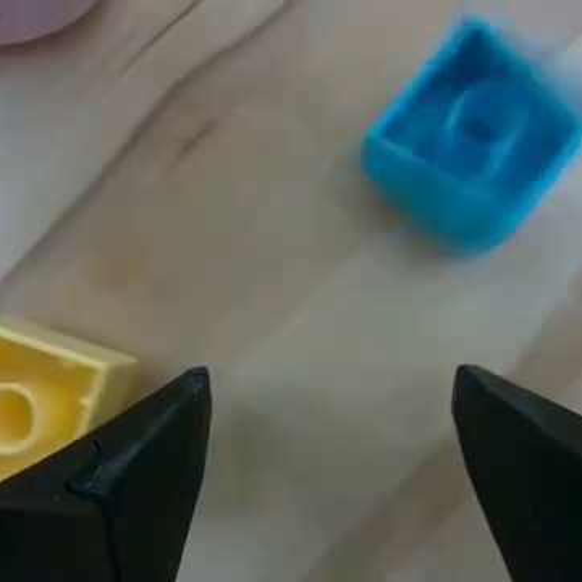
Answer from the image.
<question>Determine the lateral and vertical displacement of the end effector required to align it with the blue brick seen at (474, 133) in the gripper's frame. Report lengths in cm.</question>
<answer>Right by 3 cm, up by 5 cm</answer>
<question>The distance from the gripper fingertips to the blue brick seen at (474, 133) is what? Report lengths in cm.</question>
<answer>Approx. 6 cm</answer>
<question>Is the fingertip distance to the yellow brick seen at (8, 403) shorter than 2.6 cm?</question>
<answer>No</answer>
